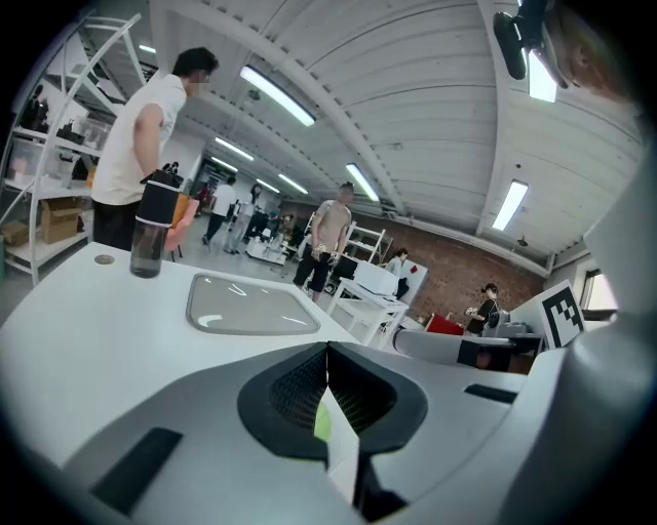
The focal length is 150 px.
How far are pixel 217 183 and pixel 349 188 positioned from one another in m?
5.399

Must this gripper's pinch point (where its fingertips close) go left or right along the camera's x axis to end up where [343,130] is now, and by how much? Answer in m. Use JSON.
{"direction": "right", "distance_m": 0.242}

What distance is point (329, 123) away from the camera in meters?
2.050

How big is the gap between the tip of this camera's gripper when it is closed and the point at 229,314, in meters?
0.331

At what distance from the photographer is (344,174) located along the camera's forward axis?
12.005 feet

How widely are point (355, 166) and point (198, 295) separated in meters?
2.926

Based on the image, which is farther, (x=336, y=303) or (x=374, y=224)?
(x=374, y=224)

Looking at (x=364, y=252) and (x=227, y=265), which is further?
(x=364, y=252)

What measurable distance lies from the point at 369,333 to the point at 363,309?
0.349 meters

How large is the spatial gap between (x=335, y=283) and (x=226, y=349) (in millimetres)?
3556

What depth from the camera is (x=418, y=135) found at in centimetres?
154.7

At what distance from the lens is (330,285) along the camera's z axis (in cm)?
379.1

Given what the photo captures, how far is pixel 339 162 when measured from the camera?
10.388 feet

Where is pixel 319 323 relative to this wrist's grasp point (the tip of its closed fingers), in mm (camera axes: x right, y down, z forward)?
(-30, 142, 373)

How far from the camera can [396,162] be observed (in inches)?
90.67

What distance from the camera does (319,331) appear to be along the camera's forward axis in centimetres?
45.5

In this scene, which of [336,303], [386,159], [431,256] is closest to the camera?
[336,303]

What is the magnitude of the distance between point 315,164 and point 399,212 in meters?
2.559

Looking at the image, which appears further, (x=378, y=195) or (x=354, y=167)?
(x=378, y=195)

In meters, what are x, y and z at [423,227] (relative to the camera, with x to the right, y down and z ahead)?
(2.325, -0.868, 3.333)

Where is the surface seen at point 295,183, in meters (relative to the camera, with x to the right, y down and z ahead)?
(-1.033, -2.645, 4.729)

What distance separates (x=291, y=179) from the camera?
4.637 meters

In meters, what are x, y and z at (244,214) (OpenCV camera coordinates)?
(-1.725, -1.024, 2.987)

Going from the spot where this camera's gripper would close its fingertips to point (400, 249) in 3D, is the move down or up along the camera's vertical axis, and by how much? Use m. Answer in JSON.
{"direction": "up", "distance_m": 0.297}

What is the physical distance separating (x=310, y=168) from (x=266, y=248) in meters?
2.414

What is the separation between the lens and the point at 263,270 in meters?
3.071

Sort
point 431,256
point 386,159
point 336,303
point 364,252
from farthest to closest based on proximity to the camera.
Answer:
1. point 364,252
2. point 431,256
3. point 386,159
4. point 336,303
